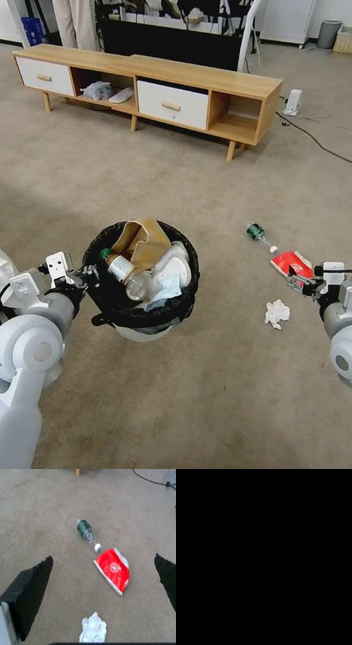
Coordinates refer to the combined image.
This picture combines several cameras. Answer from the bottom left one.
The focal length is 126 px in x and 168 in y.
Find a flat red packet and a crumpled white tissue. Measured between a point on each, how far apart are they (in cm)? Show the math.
Flat red packet: pixel (113, 570), depth: about 52.7 cm
Crumpled white tissue: pixel (93, 628), depth: about 40.7 cm
Gap across the image: about 15.9 cm
Depth gap = 52.7 - 40.7 = 12.0 cm
Total distance = sqrt(gap across the image^2 + depth gap^2) = sqrt(15.9^2 + 12.0^2) = 19.9 cm
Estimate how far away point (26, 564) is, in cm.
54.0
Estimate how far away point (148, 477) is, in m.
1.22
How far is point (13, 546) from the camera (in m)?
0.59
